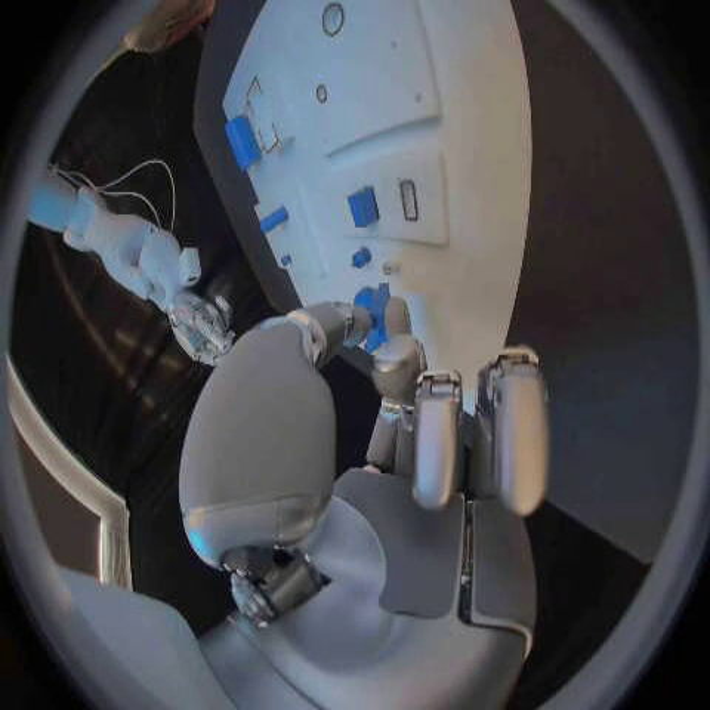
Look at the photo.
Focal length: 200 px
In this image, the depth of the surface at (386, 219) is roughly 14.4 centimetres.
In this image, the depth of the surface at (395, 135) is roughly 10.2 centimetres.
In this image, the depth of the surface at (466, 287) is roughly 13.3 centimetres.
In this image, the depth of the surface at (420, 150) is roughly 9.6 centimetres.
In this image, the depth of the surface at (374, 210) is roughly 14.3 centimetres.
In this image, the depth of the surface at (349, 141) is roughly 11.9 centimetres.
